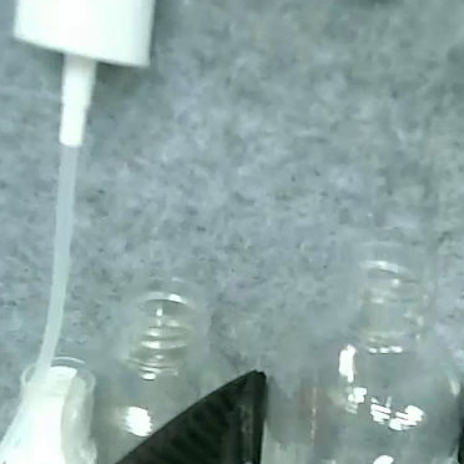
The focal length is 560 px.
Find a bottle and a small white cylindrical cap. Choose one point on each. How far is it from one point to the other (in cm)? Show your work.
Bottle: at (164, 366), depth ≈ 14.9 cm
Small white cylindrical cap: at (96, 23), depth ≈ 9.5 cm
Gap across the image ≈ 6.5 cm
Depth gap = 14.9 - 9.5 = 5.4 cm
Total distance = √(gap across the image² + depth gap²) = √(6.5² + 5.4²) = 8.5 cm
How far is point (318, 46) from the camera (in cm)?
11.4
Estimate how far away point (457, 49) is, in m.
0.113
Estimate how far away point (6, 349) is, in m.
0.148
